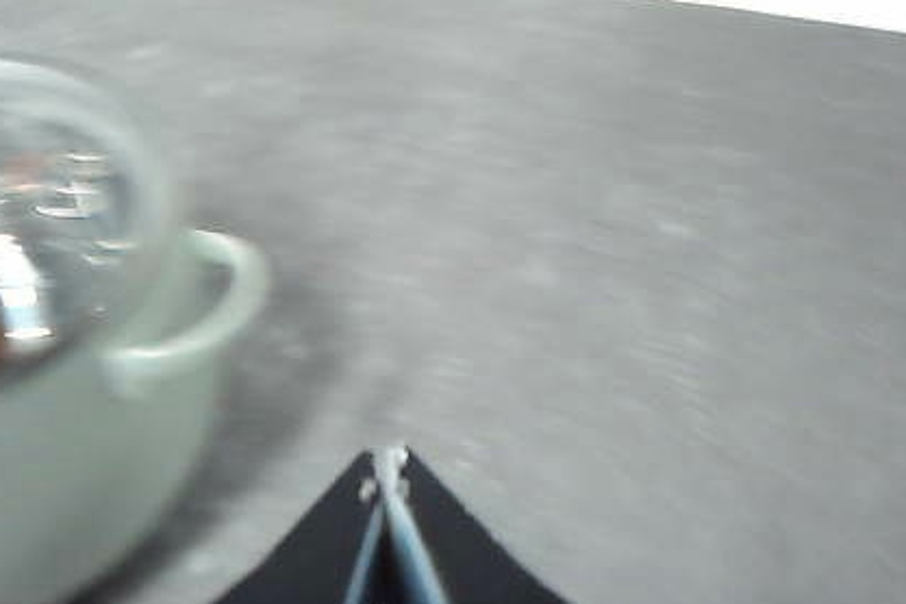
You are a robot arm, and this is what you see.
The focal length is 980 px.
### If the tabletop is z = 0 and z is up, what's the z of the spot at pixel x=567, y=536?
0.0cm

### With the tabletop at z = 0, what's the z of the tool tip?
25.0cm

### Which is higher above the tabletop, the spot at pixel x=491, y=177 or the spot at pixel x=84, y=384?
The spot at pixel x=84, y=384

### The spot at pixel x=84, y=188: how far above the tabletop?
14.7cm

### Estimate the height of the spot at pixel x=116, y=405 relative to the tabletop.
9.9cm

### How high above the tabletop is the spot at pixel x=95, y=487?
7.2cm

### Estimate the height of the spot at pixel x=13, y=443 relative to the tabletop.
11.3cm

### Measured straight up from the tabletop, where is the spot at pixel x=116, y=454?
7.9cm

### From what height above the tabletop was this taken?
36.0cm

